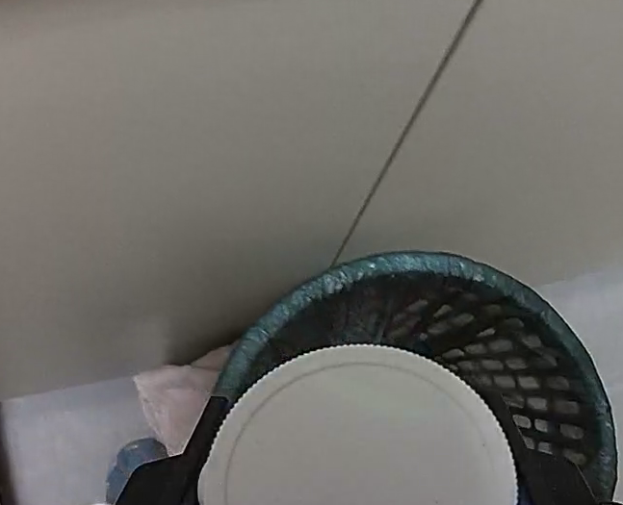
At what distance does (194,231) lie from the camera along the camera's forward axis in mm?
340

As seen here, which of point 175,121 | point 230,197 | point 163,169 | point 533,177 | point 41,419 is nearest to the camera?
point 175,121

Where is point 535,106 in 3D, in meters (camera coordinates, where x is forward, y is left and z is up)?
(0.283, -0.114, 0.076)

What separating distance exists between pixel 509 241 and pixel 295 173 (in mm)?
297

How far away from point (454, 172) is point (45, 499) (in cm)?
69.3

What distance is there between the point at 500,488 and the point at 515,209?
0.40 meters

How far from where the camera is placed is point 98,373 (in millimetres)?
658

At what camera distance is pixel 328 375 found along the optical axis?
0.08m

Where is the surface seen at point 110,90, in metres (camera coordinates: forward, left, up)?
(0.199, 0.073, 0.058)

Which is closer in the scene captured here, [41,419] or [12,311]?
[12,311]

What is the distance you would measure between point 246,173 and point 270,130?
3.9 centimetres

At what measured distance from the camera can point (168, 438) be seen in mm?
578

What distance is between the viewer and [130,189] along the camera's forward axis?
0.27 metres

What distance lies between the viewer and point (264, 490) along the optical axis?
0.232 ft

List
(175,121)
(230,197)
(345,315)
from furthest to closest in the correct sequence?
(345,315)
(230,197)
(175,121)

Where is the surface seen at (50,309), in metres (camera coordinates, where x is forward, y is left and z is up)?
(0.405, 0.192, -0.040)

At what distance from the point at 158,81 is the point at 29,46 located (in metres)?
0.05

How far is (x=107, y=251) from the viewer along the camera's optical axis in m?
0.34

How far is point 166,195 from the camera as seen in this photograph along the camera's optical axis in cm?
28.8

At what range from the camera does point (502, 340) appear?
0.43 meters

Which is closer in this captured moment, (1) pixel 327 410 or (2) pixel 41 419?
(1) pixel 327 410

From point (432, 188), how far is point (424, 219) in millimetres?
58

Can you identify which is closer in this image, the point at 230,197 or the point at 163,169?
the point at 163,169
